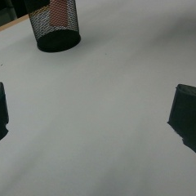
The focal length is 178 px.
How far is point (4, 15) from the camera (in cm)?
177.0
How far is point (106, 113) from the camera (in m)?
0.19
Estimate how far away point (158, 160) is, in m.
0.14
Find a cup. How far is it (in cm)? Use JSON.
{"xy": [58, 24], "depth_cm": 29.0}
